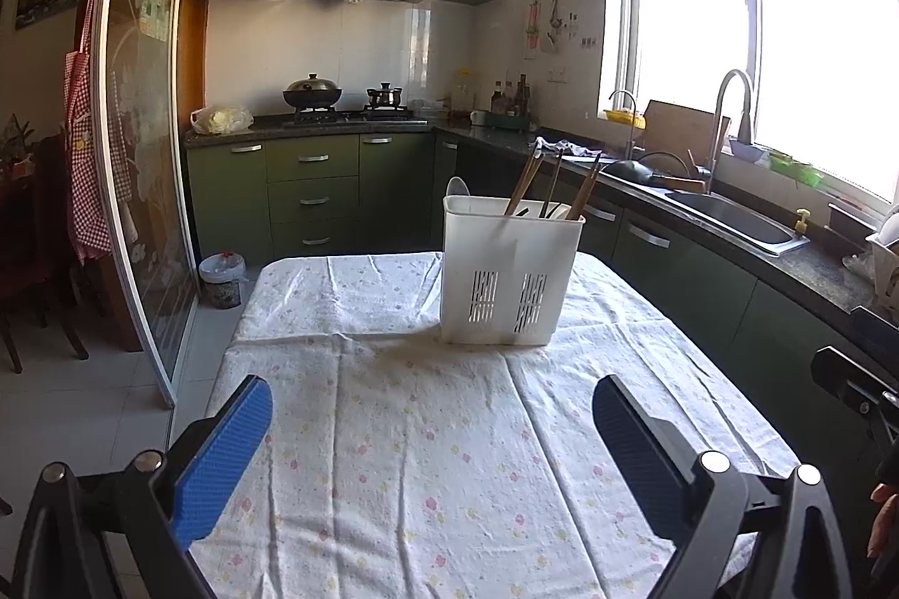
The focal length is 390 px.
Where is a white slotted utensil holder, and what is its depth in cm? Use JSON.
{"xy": [508, 277], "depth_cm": 40.0}
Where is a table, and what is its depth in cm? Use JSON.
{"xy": [427, 458], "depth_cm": 29.7}
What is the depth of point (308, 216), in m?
1.92
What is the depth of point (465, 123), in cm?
212.7
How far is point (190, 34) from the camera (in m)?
1.50
